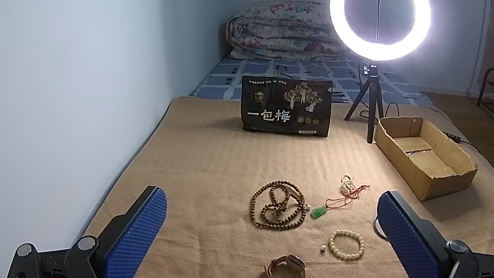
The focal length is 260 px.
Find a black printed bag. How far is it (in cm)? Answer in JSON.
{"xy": [287, 109], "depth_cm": 66.6}
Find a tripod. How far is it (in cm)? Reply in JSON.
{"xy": [372, 90], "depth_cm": 65.1}
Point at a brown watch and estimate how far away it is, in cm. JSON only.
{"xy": [286, 273], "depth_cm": 33.0}
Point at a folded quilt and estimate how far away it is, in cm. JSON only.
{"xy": [281, 30], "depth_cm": 134.6}
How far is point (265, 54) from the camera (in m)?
1.40
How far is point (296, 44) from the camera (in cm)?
138.3
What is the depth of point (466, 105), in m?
1.71
